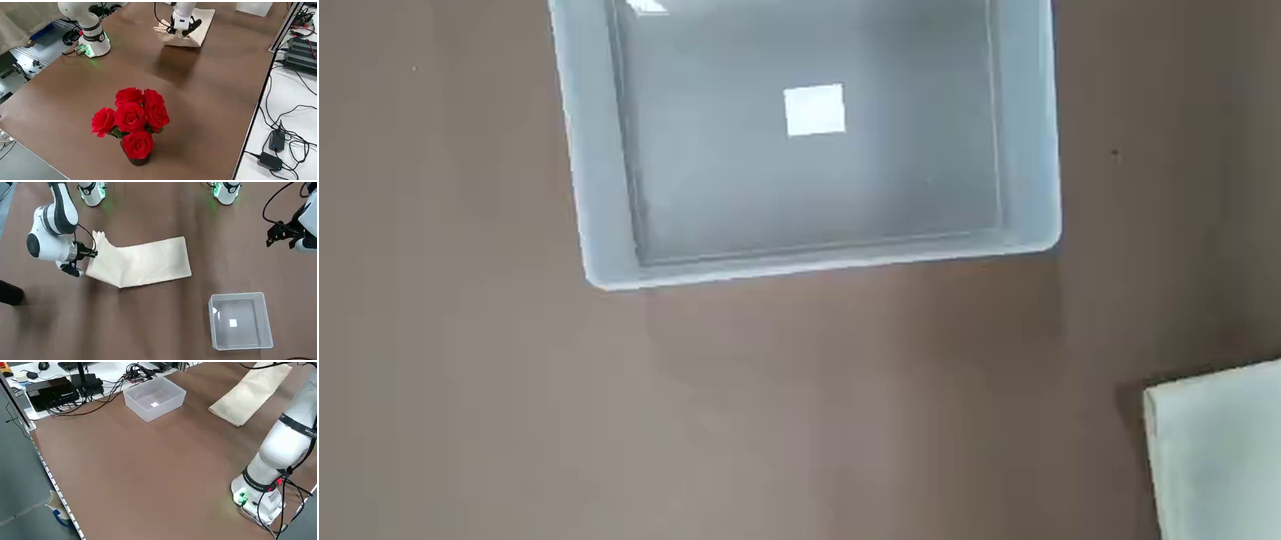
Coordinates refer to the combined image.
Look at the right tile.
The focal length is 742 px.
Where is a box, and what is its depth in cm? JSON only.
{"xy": [806, 261], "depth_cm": 54.0}
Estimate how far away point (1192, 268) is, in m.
0.600
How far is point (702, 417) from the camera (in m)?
0.614
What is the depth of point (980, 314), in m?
0.604
